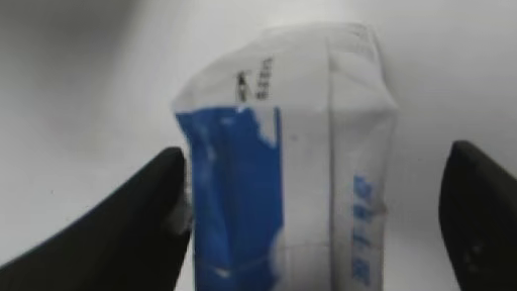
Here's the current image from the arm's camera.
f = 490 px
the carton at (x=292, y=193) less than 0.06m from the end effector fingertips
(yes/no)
yes
